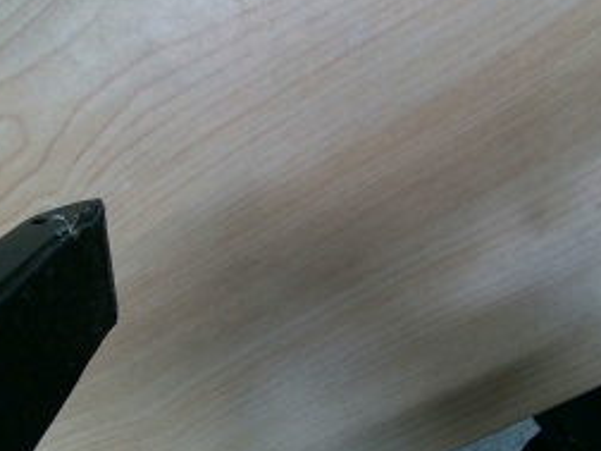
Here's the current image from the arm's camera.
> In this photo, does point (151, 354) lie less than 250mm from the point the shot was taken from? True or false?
true
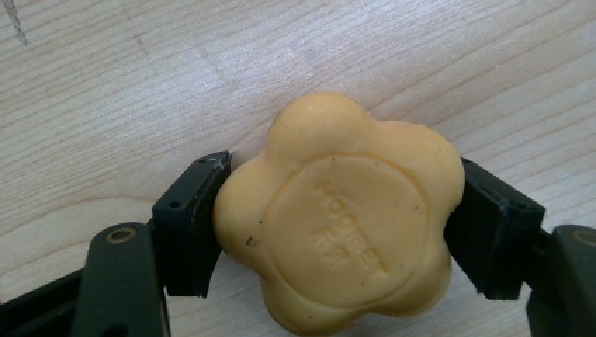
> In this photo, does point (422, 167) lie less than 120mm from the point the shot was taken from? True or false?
true
